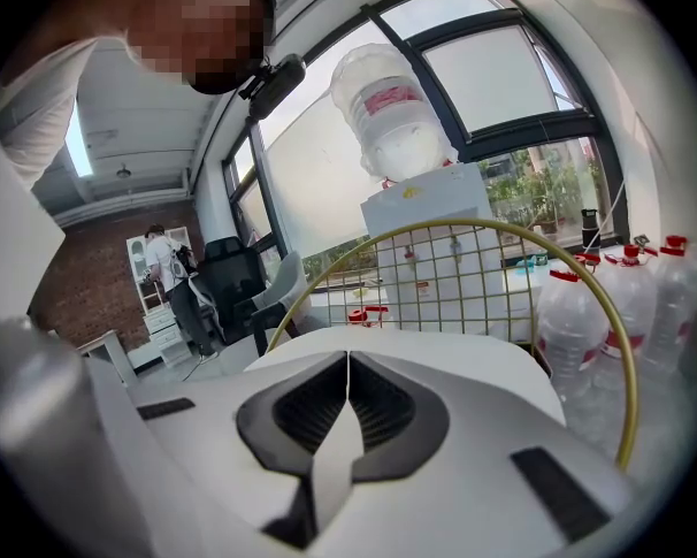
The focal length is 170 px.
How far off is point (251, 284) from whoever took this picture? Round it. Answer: It's about 51 inches away.
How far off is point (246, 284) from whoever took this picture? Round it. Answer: It's about 50 inches away.
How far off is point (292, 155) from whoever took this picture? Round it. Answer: It's about 50 inches away.
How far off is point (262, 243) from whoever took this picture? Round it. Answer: It's about 72 inches away.
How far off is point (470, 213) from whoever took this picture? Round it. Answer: It's about 11 inches away.
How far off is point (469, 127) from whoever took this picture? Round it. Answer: It's about 22 inches away.
